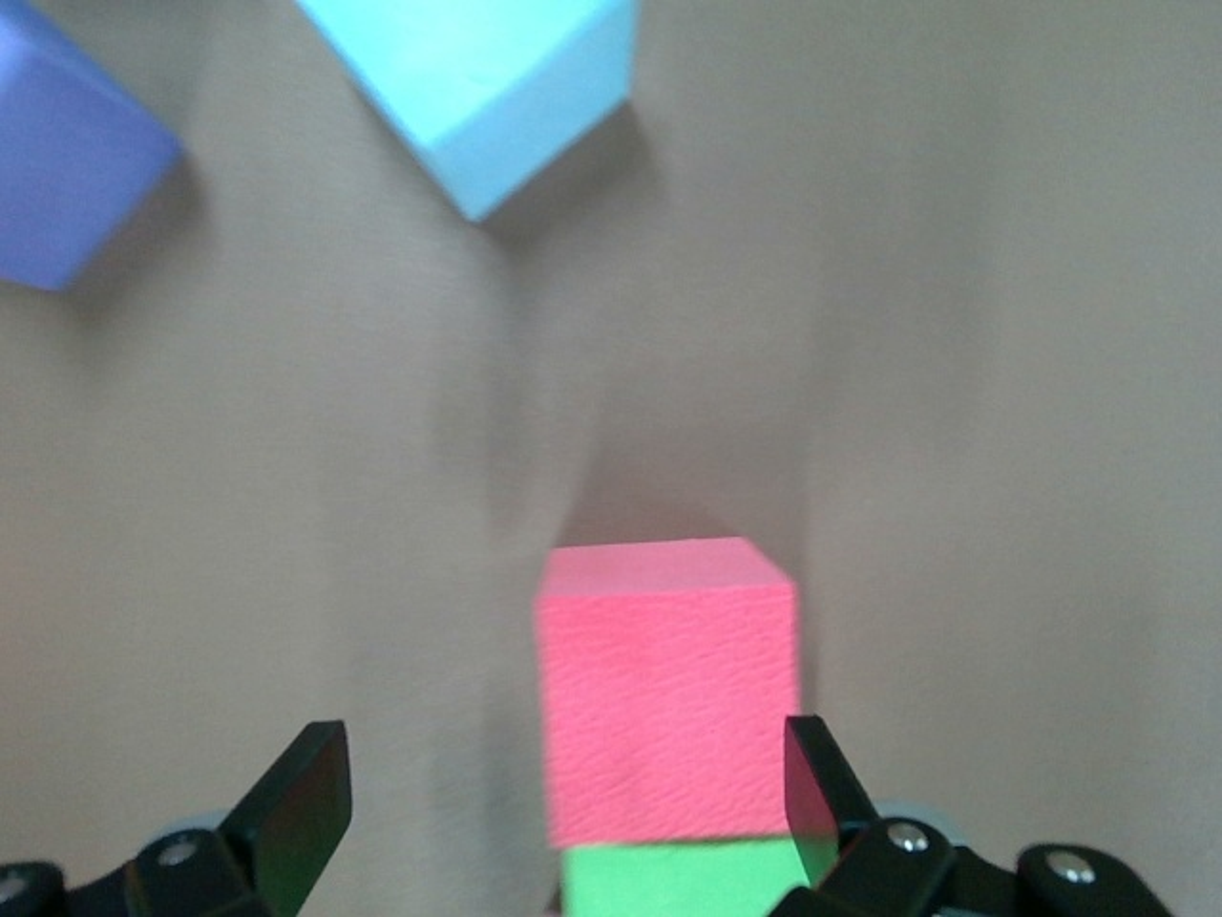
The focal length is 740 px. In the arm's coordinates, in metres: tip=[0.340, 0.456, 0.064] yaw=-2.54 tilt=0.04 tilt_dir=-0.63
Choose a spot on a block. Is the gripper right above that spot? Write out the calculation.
Block: at (489, 86)
Going straight down, the gripper lands at: (568, 721)
Error right in the image ≈ -0.016 m
Error up in the image ≈ 0.143 m
Image right, in the arm's axes = (cos(yaw), sin(yaw)) = (cos(-2.54), sin(-2.54)) = (-0.824, -0.566)
Image up, in the arm's axes = (-sin(yaw), cos(yaw)) = (0.566, -0.824)
Move = error right × image right + error up × image up = -0.016 × (-0.824, -0.566) + 0.143 × (0.566, -0.824) = (0.094, -0.109) m
New position = tip + move = (0.340, 0.456) + (0.094, -0.109) = (0.434, 0.347) m
Length of the move = √(0.094² + (-0.109)²) = 0.144 m
Lined up (within 0.02 m)? 0.144 ≥ 0.02, so no
